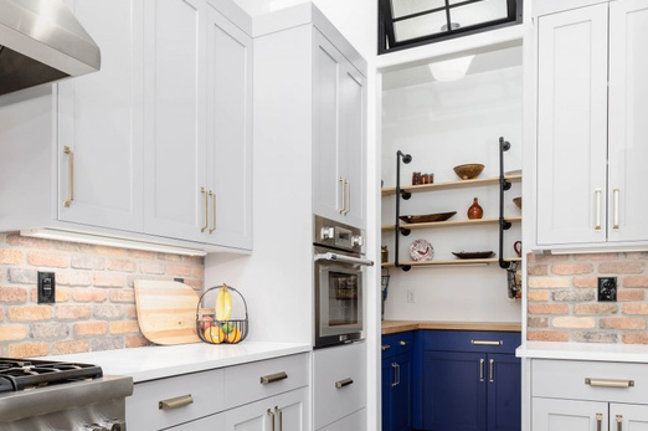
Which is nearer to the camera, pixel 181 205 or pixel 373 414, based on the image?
pixel 181 205

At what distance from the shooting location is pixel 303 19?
3.11m

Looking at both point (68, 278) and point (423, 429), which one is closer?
point (68, 278)

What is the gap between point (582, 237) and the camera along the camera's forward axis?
9.84ft

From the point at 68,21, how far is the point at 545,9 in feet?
7.63

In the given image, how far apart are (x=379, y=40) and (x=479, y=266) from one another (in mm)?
2195

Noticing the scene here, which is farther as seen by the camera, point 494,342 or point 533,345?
point 494,342

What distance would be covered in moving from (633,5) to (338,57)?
1348 mm

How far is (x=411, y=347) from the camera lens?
4617 mm

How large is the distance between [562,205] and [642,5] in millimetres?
902

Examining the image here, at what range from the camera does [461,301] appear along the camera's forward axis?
5.26 metres

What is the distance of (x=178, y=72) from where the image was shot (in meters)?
2.52

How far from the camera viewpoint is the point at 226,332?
111 inches

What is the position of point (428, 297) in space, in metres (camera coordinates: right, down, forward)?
(0.88, 0.73, 5.37)

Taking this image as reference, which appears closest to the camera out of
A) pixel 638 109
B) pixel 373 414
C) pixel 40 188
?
pixel 40 188

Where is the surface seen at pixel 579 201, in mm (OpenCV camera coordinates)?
(1154, -42, 3025)

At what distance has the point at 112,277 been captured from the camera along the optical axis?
2.50 meters

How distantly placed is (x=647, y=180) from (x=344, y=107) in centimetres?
149

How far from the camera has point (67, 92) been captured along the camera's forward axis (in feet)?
6.32

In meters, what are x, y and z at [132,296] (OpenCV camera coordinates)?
(-0.85, 0.36, 2.60)

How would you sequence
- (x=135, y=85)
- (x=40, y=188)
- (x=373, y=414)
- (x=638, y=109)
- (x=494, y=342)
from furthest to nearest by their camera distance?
(x=494, y=342) > (x=373, y=414) > (x=638, y=109) > (x=135, y=85) > (x=40, y=188)

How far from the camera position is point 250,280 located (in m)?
3.05

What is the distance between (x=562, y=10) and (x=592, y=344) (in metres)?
1.57
